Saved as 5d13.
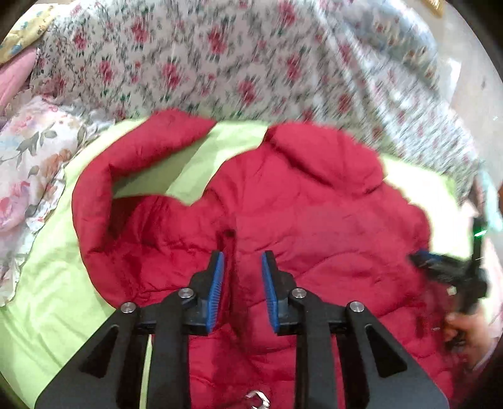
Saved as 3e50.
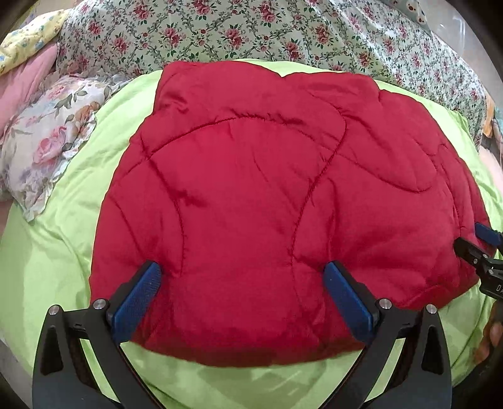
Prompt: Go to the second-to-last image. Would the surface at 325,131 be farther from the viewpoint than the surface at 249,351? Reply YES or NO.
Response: YES

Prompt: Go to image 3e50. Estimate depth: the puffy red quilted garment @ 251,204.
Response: 10.1 cm

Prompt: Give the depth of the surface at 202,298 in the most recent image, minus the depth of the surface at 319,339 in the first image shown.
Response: 3.7 cm

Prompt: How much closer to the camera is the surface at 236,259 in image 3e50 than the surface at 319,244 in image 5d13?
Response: 7.8 cm

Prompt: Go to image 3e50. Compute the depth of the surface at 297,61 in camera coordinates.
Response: 37.9 cm

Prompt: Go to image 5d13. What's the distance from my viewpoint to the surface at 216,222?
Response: 18.2 cm

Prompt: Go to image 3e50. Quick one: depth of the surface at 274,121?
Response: 13.3 cm

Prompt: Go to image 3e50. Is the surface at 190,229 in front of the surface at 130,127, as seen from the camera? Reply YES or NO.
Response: YES

